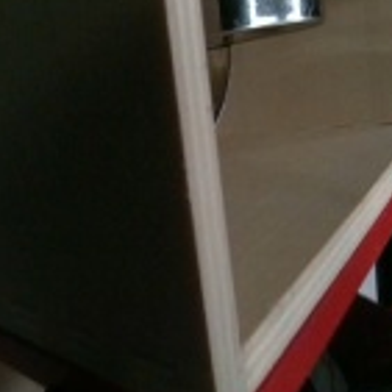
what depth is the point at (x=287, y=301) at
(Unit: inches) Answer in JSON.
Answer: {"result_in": 2.6}
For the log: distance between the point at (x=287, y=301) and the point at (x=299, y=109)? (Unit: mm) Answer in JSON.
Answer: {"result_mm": 74}
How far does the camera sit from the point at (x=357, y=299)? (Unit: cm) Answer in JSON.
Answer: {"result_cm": 9.8}
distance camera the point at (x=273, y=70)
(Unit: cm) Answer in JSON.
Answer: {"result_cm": 13.4}
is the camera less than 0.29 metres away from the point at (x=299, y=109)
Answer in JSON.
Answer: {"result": true}
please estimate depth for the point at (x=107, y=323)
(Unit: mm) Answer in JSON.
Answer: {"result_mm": 64}
